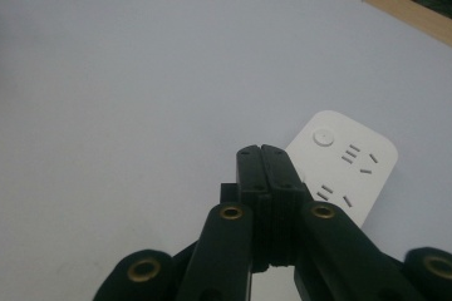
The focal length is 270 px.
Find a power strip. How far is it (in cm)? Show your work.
Position in the image: (343, 156)
Opposite edges: (296, 136), (382, 187)
Span in pixels = √((382 - 296)² + (187 - 136)²) = 100 px
Actual span ≈ 6.6 cm
Distance from the camera = focal length · actual span / span in pixels = 270 · 6.6 / 100 = 17.8 cm
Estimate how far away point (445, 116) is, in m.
0.264
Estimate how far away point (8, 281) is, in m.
0.174
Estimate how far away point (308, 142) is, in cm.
20.0
